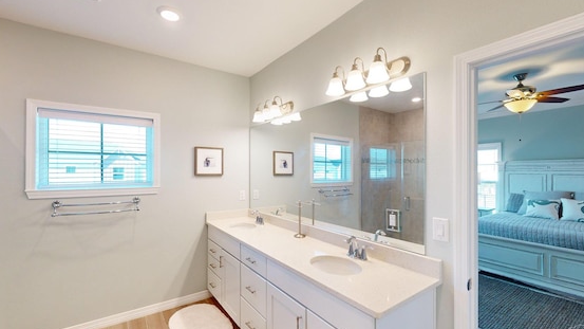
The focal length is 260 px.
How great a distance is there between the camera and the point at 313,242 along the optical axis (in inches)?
81.2

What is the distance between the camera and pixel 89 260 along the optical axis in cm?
222

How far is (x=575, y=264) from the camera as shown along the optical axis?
114 inches

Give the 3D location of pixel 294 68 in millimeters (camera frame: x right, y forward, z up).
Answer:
(18, 2490, 923)

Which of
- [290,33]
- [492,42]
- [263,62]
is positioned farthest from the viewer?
[263,62]

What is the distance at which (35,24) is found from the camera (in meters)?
2.03

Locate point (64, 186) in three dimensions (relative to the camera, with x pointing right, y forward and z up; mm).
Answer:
(-1976, 2184, -195)

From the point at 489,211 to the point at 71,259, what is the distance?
6.41 meters

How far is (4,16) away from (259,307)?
9.47 ft

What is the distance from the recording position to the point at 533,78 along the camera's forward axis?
308 centimetres

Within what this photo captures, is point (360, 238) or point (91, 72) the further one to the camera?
point (91, 72)

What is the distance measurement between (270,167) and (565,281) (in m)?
3.60

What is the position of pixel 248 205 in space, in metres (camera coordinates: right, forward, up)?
(-0.53, 3.12, -0.51)

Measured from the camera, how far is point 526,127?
15.4ft

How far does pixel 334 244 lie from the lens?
197 cm

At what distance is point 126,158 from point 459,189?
8.95 ft

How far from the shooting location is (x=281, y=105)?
2648 mm

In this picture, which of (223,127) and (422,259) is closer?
(422,259)

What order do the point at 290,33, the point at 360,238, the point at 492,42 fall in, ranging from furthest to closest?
the point at 290,33 → the point at 360,238 → the point at 492,42

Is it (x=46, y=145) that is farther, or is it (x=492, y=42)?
(x=46, y=145)

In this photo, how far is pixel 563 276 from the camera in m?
2.96

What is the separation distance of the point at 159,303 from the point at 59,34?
2.59 meters

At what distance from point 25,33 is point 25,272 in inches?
74.7
